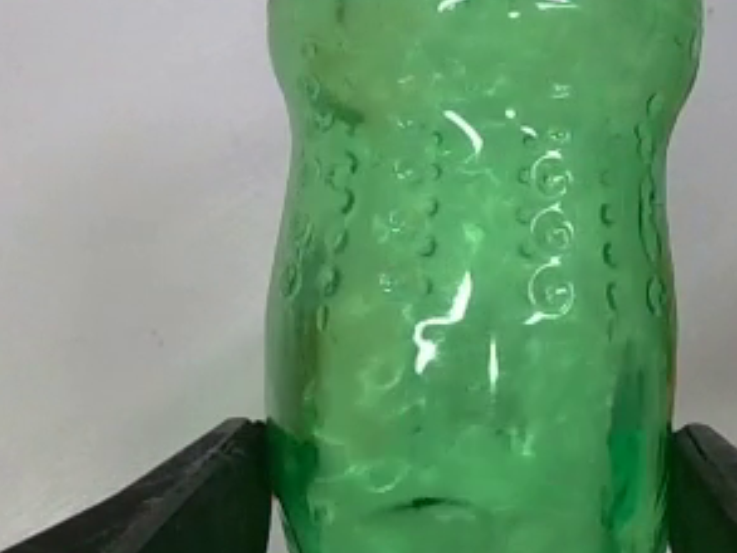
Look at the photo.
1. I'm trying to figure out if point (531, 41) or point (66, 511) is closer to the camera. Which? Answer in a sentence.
In the depth comparison of point (531, 41) and point (66, 511), the closer one is point (531, 41).
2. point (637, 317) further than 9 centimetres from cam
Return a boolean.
True
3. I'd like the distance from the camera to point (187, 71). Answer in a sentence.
Seen from the camera, point (187, 71) lies at a depth of 31.3 centimetres.
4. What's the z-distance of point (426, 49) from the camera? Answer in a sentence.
The estimated depth of point (426, 49) from the camera is 11.9 centimetres.
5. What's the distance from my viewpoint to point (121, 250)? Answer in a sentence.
In this image, the depth of point (121, 250) is roughly 29.4 centimetres.
